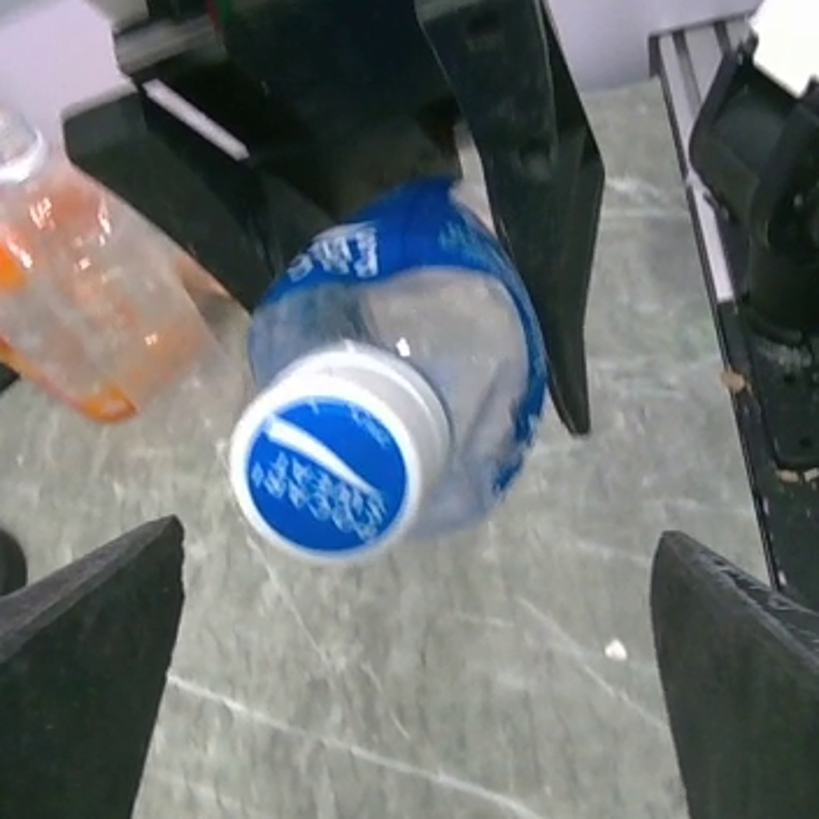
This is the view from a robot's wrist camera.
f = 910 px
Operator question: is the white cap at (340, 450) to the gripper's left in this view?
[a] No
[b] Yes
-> b
